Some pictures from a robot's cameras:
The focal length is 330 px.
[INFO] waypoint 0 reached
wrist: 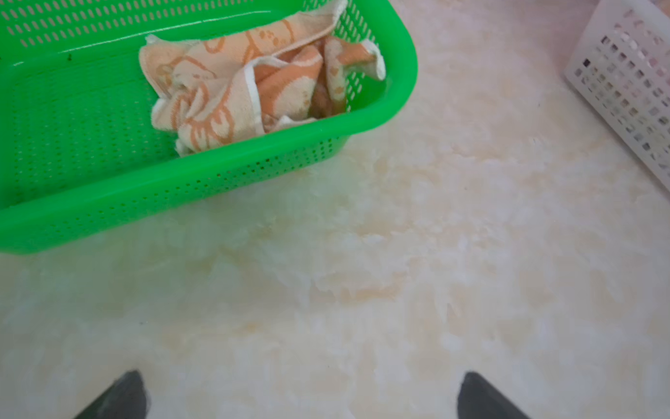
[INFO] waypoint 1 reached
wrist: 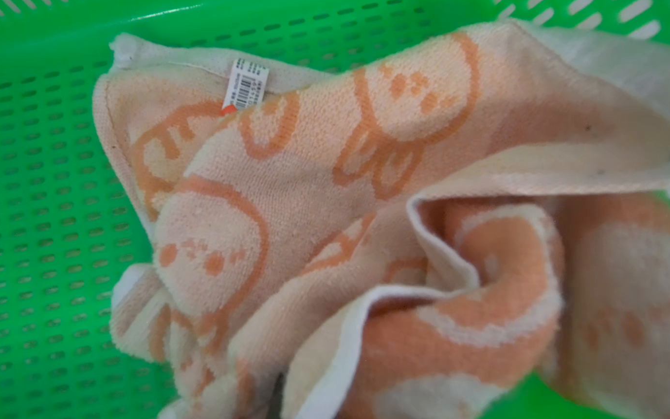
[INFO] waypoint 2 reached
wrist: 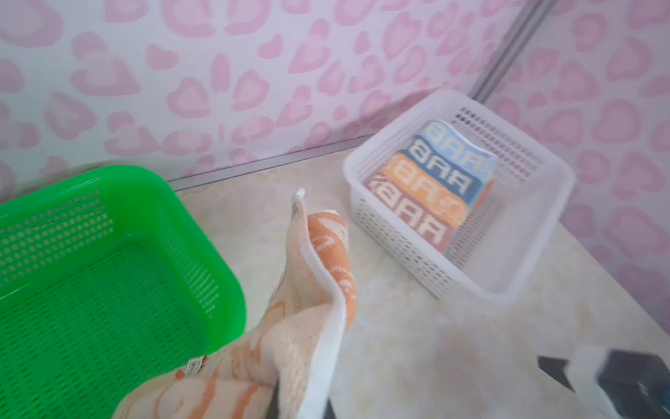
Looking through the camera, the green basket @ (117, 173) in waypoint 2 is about 36.3 cm away.
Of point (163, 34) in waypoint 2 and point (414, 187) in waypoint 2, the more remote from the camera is point (414, 187) in waypoint 2.
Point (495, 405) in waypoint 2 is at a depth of 44.3 cm.
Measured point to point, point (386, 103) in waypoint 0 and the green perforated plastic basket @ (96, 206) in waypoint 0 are 18.5 cm apart.
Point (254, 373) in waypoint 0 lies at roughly 23.2 cm from the camera.
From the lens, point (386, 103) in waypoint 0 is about 22.3 cm away.
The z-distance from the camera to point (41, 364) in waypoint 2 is 31.6 cm.
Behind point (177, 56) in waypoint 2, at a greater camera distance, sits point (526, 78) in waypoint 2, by 33.7 cm.
